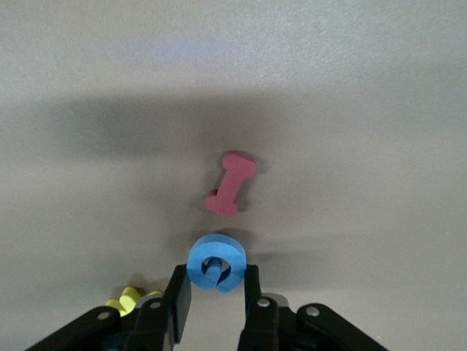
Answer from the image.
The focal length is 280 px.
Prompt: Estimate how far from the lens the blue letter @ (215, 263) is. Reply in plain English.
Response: Relative to the camera, the blue letter @ (215, 263) sits at a depth of 15 centimeters.

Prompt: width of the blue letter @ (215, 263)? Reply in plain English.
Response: The true width of the blue letter @ (215, 263) is 3 centimeters.

